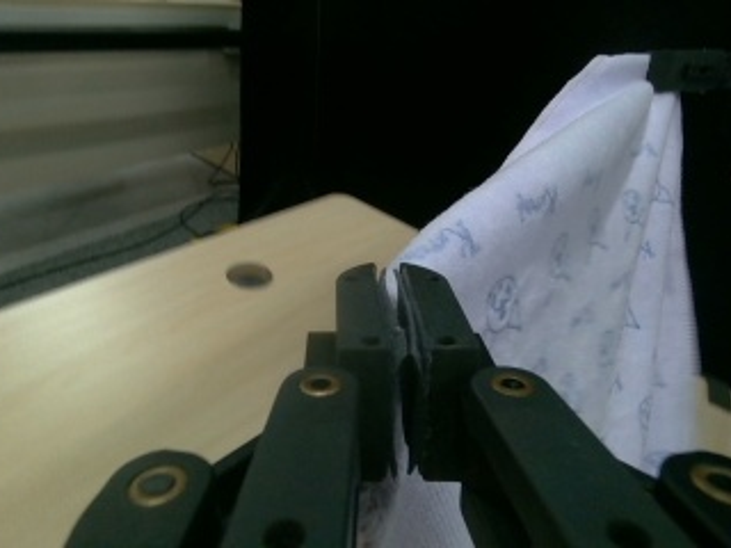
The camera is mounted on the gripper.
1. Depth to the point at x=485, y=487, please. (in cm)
around 6.9 centimetres
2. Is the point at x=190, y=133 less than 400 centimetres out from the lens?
yes
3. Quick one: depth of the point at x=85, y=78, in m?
around 1.353 metres
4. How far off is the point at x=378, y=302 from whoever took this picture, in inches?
around 3.6 inches
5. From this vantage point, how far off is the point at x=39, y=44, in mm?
around 1095 millimetres
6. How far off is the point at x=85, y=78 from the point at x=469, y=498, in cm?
around 162.2 centimetres
